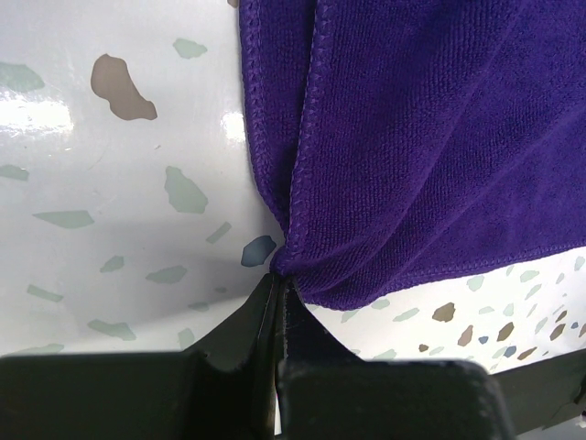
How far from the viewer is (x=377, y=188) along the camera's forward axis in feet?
0.425

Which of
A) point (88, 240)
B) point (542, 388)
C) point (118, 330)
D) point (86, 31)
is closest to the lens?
point (86, 31)

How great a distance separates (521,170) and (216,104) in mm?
140

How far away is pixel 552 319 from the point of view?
0.894 feet

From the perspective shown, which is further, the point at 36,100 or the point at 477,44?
the point at 477,44

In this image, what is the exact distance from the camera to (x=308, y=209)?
129mm

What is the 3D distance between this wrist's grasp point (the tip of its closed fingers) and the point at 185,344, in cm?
4.9

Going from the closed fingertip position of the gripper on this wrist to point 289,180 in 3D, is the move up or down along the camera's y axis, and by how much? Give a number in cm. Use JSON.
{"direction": "up", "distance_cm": 4.0}

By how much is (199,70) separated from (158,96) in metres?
0.014

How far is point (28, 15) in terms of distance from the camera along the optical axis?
0.274 feet

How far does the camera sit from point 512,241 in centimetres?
17.9

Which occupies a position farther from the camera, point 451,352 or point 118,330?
point 451,352

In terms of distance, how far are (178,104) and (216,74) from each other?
0.014 meters

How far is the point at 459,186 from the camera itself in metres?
0.145

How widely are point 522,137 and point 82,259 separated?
17.4 centimetres

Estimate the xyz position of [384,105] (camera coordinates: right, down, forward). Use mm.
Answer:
(29, -40, 123)

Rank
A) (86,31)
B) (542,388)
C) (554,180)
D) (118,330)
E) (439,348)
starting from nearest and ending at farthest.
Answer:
(86,31) < (118,330) < (554,180) < (439,348) < (542,388)

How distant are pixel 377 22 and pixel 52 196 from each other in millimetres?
113

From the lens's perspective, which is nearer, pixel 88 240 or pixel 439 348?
pixel 88 240

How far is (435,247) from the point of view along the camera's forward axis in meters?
0.161

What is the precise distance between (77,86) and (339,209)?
88mm

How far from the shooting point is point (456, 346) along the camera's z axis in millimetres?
239

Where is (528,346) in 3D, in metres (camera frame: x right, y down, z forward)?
(0.184, 0.099, 0.283)

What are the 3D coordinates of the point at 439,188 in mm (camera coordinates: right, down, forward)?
(57, -14, 144)

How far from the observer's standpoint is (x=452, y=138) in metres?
0.141

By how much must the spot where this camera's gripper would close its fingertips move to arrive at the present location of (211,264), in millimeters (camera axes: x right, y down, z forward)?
(-25, -9, -12)

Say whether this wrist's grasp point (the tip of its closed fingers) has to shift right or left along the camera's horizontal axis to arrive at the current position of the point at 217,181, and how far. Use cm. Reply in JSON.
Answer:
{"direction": "left", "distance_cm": 1.9}
